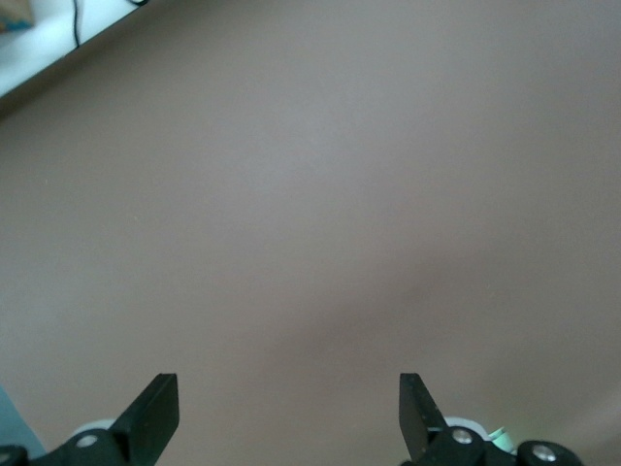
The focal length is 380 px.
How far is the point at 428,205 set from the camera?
0.62 m

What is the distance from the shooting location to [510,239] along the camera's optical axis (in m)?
0.62

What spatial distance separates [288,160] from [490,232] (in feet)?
1.17

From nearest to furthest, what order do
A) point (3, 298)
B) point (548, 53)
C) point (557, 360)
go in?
point (548, 53), point (557, 360), point (3, 298)

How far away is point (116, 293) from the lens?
0.67 meters

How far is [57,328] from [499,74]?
88.0cm

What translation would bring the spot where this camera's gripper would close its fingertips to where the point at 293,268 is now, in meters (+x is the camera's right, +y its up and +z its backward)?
(-0.024, 0.009, -0.483)

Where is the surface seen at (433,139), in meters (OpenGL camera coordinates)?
(0.195, 0.159, -0.610)

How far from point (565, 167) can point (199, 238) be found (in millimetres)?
617

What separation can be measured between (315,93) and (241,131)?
13.8cm

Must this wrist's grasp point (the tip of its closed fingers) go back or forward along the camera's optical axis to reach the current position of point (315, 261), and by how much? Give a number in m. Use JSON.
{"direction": "forward", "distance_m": 0.479}

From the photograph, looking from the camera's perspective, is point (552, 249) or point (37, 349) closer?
point (552, 249)

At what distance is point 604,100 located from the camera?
1.931 ft

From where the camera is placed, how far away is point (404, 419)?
143mm

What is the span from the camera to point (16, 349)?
0.69m

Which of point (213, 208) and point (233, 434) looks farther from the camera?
point (233, 434)

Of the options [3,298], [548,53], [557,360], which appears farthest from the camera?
[3,298]

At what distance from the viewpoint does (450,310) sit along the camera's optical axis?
638 mm

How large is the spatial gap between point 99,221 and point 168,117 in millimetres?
220

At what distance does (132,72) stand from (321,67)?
1.043ft

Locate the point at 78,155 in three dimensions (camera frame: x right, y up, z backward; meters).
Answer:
(-0.408, 0.141, -0.647)

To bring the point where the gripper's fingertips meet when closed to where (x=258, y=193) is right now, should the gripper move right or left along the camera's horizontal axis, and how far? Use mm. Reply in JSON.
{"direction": "left", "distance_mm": 82}

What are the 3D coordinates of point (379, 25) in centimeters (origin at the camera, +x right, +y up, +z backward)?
(10.6, 33.7, -59.5)

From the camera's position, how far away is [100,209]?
65.5cm

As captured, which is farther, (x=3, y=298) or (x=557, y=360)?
(x=3, y=298)

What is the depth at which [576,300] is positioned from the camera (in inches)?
24.56

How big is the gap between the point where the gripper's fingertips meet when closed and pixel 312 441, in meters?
0.60
